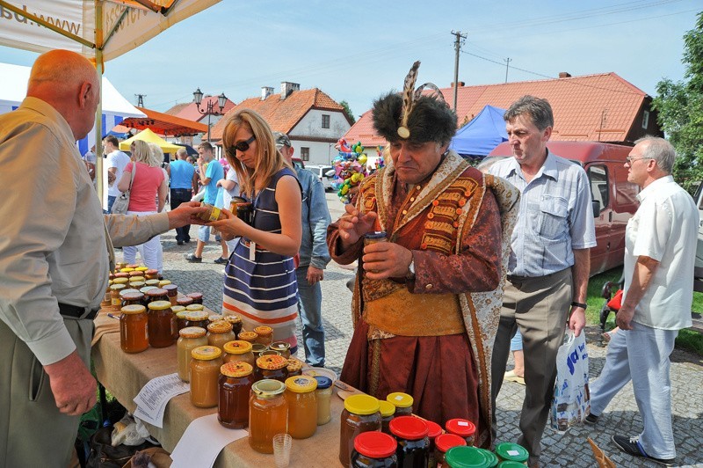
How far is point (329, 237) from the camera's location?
198 centimetres

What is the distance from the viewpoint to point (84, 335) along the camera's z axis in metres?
1.79

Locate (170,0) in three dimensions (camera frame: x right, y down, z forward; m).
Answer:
(-1.08, -1.39, 2.74)

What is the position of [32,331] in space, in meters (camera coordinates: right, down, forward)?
(-1.01, 0.31, 1.46)

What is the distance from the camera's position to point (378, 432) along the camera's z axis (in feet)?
4.02

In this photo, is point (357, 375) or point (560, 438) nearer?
point (357, 375)

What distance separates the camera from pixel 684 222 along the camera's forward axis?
2.82 m

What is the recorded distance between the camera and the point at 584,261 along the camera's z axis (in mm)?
2766

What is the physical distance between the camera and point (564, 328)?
109 inches

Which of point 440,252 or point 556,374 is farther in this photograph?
point 556,374

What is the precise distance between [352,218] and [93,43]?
10.0 feet

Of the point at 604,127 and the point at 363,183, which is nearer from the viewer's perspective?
the point at 363,183

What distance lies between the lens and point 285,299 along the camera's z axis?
2.60m

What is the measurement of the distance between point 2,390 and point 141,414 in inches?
18.9

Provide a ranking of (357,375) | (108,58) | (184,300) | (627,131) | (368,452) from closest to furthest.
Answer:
(368,452), (357,375), (184,300), (108,58), (627,131)

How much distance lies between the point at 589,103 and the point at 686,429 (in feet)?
84.3

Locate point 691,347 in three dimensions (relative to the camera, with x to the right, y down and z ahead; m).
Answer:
(3.75, 1.25, 5.08)

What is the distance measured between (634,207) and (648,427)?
230 inches

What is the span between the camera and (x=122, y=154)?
305 inches

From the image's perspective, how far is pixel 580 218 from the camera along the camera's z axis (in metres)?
2.73

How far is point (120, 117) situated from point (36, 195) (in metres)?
6.82

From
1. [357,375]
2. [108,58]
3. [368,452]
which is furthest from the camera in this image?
[108,58]

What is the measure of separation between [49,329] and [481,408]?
65.6 inches
